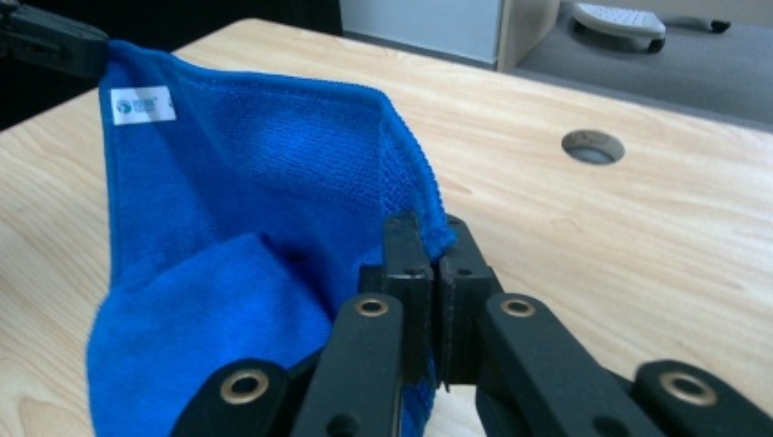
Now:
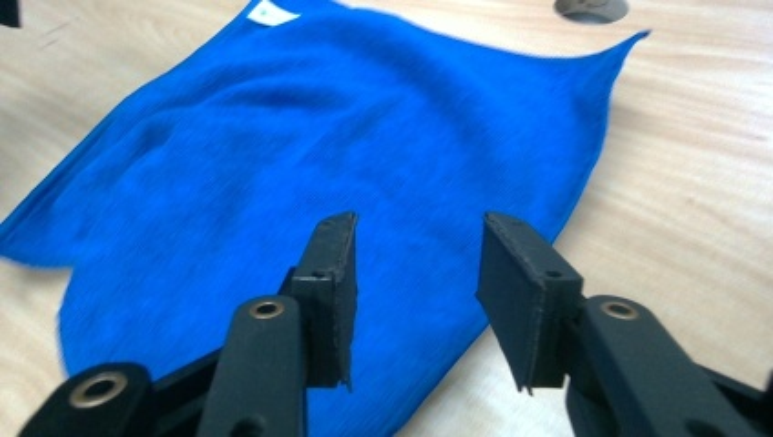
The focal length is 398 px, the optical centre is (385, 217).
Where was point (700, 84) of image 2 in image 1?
[687, 230]
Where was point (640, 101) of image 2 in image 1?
[637, 243]
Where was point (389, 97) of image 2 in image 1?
hidden
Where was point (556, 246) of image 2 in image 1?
hidden
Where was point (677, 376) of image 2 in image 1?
on the gripper
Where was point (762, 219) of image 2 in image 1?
[741, 366]
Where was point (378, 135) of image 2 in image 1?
hidden
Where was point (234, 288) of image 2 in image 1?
hidden
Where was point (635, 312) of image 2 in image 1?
on the gripper
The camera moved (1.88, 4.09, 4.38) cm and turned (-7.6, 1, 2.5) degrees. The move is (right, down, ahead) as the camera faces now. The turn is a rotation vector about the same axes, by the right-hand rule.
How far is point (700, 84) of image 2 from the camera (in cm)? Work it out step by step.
Same point in image 1: (687, 230)
Lens distortion: small
With the camera's turn undone = (687, 230) rotated by (7.6, -1, -2.5) degrees = (677, 164)
Disparity in y = 164 - 84 = 80 px
Pixels from centre = 164 - 217 = -53 px
Depth = (focal length × move down - pixels from centre × move ahead) / disparity = (398 × 4.09 - (-53) × 4.38) / 80 = (1627.82 - (-232.14)) / 80 = 1859.96 / 80 = 23.2 cm
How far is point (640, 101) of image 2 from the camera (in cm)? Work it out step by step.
Same point in image 1: (637, 243)
Lens distortion: small
With the camera's turn undone = (637, 243) rotated by (7.6, -1, -2.5) degrees = (628, 179)
Disparity in y = 179 - 101 = 78 px
Pixels from centre = 179 - 217 = -38 px
Depth = (focal length × move down - pixels from centre × move ahead) / disparity = (398 × 4.09 - (-38) × 4.38) / 78 = (1627.82 - (-166.44)) / 78 = 1794.26 / 78 = 23.0 cm
